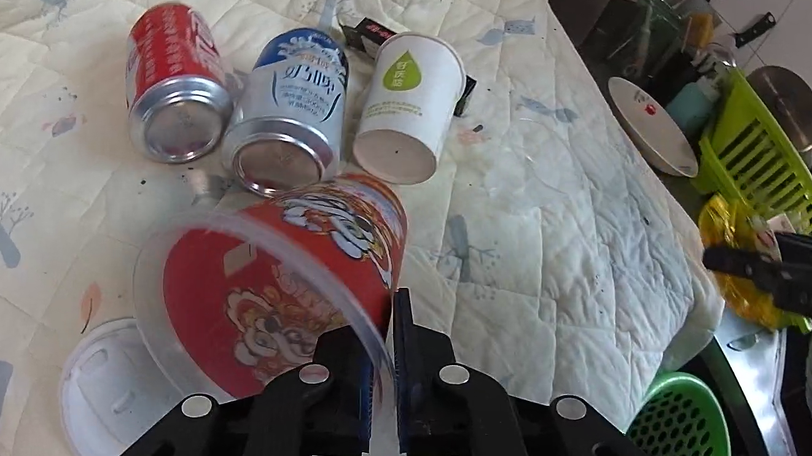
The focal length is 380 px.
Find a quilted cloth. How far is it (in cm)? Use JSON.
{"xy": [536, 207], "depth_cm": 28.0}
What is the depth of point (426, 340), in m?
0.091
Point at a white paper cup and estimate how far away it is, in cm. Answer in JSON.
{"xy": [410, 108], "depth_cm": 21.4}
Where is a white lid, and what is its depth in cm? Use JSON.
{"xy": [106, 391], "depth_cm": 12.9}
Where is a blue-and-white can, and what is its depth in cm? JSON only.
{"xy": [290, 108], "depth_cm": 18.1}
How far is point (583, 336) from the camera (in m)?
0.225
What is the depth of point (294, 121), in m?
0.177
